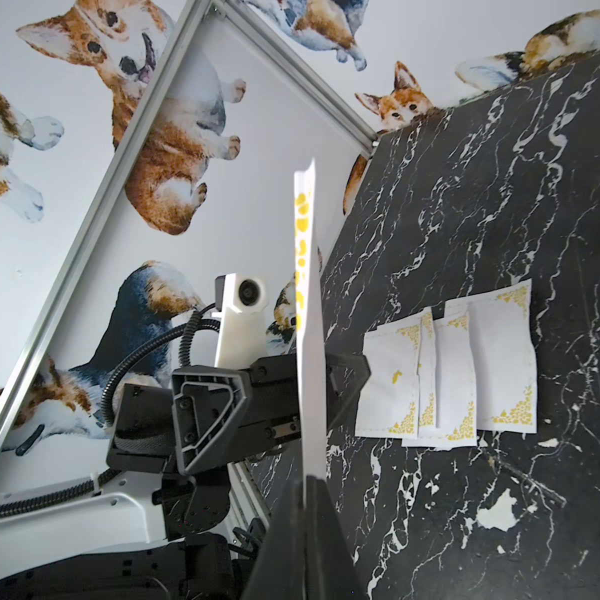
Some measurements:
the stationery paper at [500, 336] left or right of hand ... Right.
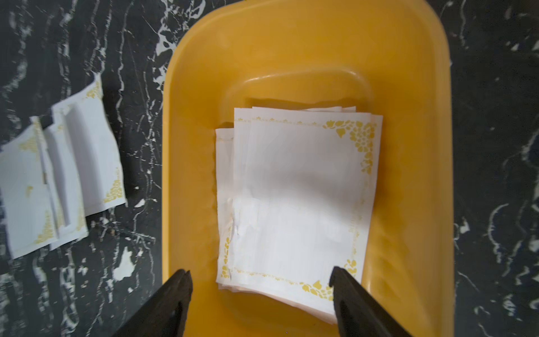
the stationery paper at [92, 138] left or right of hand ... Left.
